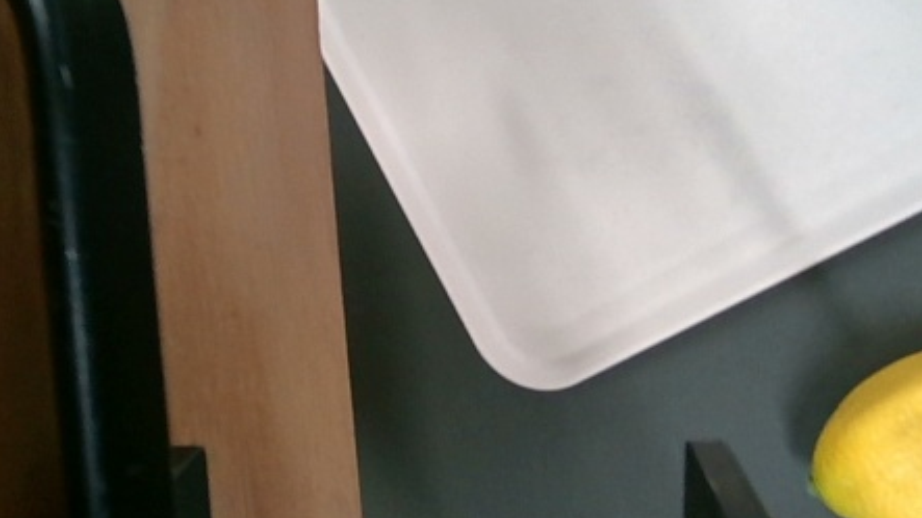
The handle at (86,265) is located 8 centimetres from the end effector's fingertips.
